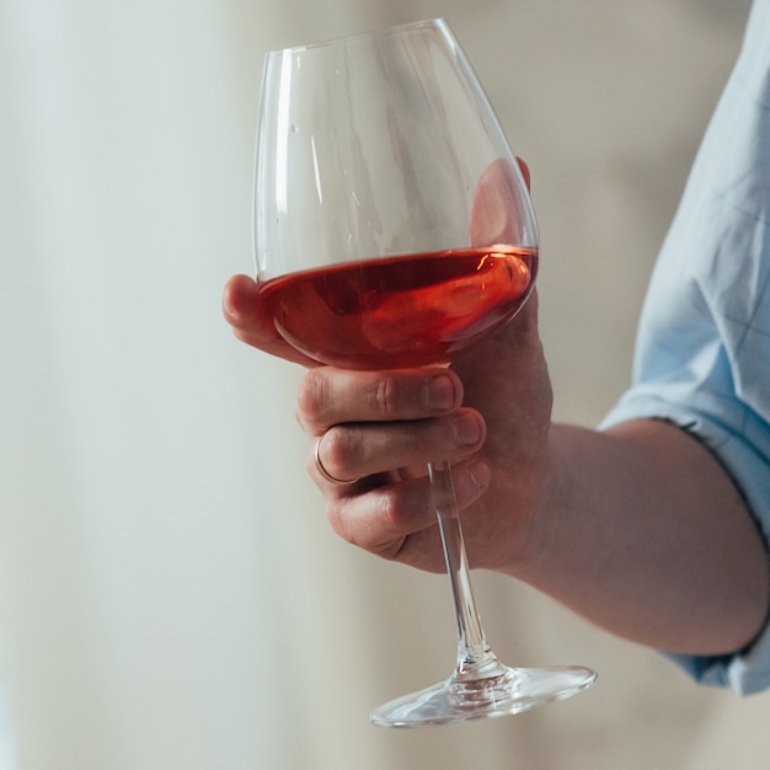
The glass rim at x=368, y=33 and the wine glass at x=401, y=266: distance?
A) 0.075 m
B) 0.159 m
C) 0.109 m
A
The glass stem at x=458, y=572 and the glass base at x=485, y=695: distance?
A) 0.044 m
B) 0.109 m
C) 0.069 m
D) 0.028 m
A
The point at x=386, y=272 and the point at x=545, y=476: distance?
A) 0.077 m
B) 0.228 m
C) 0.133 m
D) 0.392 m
B
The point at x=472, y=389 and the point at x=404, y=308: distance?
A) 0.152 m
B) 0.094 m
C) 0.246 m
A
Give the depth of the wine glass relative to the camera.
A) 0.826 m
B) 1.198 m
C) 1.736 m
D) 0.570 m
D
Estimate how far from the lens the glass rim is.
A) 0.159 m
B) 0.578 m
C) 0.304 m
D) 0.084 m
B
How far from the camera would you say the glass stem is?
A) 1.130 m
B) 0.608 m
B
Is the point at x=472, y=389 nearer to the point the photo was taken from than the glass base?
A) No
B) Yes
A
